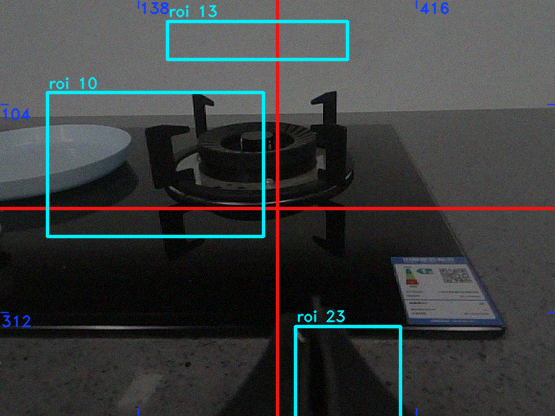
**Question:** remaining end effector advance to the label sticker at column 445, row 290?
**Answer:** approx. 136 mm

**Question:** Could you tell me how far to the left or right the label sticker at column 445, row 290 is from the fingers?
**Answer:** right: 77 mm

